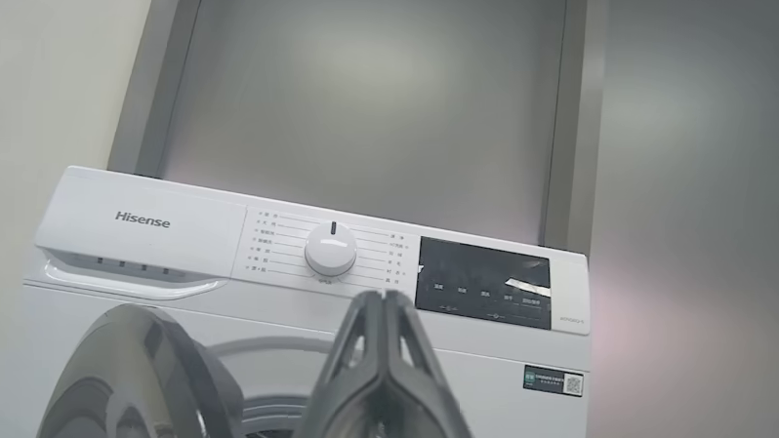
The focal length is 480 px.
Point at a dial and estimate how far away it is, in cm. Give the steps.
Location: (331, 251)
Opposite edges: (305, 258), (355, 242)
Apparent span = √((355 - 305)² + (258 - 242)²) = 52 px
Real span ≈ 5.3 cm
Depth = focal length × real span / apparent span = 480 × 5.3 / 52 = 48.9 cm
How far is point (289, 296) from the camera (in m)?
0.478
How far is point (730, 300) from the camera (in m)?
1.557
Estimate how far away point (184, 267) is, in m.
0.468
